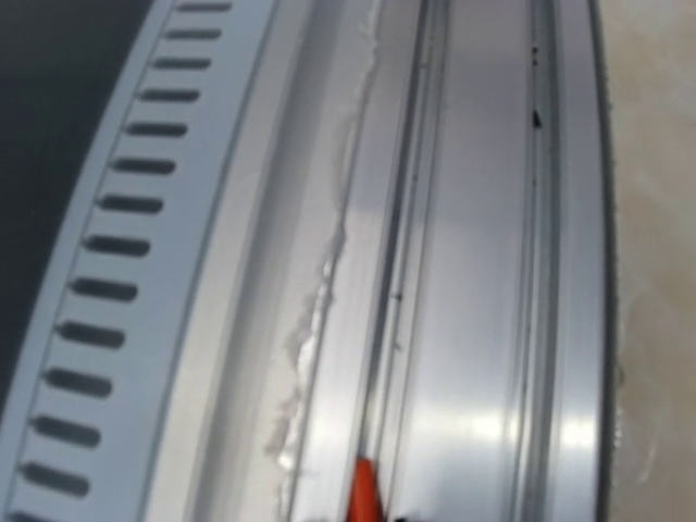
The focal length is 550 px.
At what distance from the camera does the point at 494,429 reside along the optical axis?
0.342 ft

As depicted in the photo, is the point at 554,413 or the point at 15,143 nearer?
the point at 554,413

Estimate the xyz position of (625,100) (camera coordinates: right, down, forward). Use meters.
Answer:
(0.072, -0.041, 0.130)

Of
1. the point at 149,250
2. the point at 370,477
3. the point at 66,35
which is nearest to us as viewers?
the point at 370,477

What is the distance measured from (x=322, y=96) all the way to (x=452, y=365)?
7.3 centimetres

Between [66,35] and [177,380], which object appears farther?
[66,35]

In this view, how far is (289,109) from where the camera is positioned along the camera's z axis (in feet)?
0.44

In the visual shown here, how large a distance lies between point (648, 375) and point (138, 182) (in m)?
0.12

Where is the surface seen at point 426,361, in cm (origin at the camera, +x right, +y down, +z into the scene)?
(1.7, 2.0, 11.1)

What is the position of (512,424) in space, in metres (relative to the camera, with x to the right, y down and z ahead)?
(0.034, 0.032, 0.105)

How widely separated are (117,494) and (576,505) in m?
0.09

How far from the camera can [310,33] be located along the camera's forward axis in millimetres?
144

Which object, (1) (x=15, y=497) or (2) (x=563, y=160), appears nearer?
(1) (x=15, y=497)

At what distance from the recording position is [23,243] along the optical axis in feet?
0.42

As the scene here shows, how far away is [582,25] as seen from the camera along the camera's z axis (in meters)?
0.14

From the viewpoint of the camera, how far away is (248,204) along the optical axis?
0.411ft

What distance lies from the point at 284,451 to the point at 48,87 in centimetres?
12.2

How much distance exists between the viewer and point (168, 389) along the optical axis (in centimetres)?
11.1

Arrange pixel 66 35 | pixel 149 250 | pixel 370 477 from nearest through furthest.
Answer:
pixel 370 477 → pixel 149 250 → pixel 66 35

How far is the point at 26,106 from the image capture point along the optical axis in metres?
0.14

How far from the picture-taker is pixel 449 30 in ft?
0.47
